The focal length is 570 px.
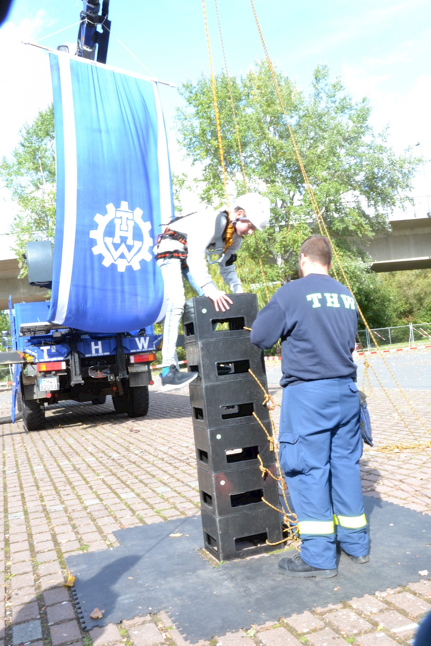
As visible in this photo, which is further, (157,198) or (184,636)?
(157,198)

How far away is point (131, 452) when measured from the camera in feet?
26.9

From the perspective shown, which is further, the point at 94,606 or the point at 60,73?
the point at 60,73

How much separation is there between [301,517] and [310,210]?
27108mm

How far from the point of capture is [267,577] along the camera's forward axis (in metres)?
3.50

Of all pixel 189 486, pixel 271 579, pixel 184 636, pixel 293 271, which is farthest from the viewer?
pixel 293 271

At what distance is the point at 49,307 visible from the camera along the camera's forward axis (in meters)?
10.2

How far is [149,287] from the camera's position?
9773mm

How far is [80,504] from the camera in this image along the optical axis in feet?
18.5

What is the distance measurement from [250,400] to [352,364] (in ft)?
2.47

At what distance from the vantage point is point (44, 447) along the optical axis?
936 cm

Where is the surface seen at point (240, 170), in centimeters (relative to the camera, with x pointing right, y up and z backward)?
(153, 923, -3466)

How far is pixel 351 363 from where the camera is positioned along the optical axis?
3604 mm

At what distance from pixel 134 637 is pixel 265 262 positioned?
28721 mm

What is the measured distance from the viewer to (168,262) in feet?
14.5

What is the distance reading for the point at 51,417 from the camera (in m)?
13.9

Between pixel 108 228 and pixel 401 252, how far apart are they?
26.8 metres

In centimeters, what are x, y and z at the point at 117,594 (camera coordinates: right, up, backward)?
(-59, -162, -342)

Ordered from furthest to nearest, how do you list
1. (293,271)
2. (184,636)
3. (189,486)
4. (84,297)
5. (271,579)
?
(293,271)
(84,297)
(189,486)
(271,579)
(184,636)

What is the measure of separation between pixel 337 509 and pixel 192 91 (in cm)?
3311

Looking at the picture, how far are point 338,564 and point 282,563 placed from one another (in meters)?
0.37

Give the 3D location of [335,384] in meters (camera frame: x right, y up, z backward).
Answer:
(0.73, -0.38, -3.49)

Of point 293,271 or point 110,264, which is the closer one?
point 110,264
